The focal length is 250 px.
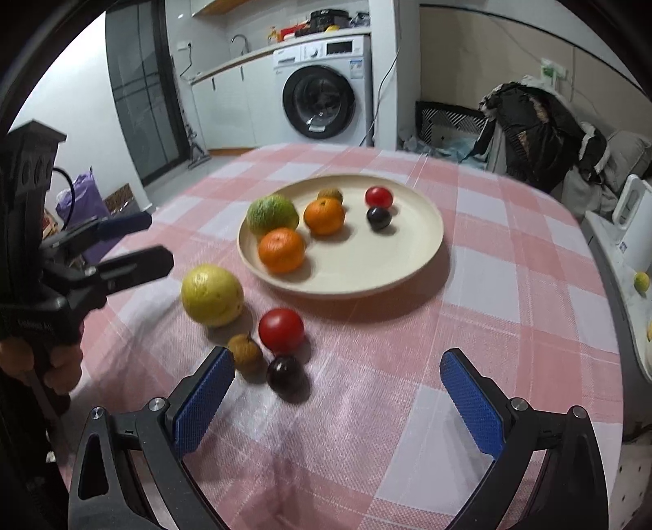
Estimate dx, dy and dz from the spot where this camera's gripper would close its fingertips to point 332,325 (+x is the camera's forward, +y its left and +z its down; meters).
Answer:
(0.050, 0.005, -0.006)

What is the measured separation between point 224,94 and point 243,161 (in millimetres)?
1729

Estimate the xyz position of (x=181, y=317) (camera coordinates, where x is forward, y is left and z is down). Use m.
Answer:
(0.192, 0.141, 0.031)

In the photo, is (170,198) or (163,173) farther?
(163,173)

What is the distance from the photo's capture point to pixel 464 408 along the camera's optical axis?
0.08 metres

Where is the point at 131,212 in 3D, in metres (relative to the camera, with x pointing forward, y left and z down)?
(1.069, 1.244, -0.420)

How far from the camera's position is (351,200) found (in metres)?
0.28

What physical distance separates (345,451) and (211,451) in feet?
0.28

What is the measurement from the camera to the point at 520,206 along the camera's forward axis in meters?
0.28

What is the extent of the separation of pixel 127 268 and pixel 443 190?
35.6 cm

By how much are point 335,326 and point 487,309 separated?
123 millimetres

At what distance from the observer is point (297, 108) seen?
118.2 cm

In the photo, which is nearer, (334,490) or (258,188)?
(334,490)

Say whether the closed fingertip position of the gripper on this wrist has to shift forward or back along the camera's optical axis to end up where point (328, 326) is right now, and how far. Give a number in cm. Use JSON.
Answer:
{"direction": "forward", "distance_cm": 5.0}

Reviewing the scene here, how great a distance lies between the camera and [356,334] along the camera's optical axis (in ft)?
0.57

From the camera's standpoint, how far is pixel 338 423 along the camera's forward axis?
132mm

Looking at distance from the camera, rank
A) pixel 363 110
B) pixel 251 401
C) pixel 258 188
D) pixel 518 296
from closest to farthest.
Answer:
pixel 251 401, pixel 518 296, pixel 258 188, pixel 363 110

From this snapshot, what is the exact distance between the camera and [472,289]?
19.1 cm

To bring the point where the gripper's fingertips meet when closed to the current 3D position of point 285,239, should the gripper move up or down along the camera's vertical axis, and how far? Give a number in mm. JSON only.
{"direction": "up", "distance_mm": 71}

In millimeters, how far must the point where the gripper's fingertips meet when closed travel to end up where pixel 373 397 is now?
41

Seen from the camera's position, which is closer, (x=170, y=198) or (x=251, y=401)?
(x=251, y=401)

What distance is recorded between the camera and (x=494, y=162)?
801 millimetres

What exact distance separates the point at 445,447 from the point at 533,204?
36.8 cm

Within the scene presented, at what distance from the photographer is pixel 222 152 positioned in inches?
75.69

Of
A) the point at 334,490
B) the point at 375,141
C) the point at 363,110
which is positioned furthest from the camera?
the point at 375,141

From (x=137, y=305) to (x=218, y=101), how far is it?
7.045 ft

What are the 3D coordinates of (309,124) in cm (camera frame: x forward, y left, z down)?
(123.0, 17.0, -91.2)
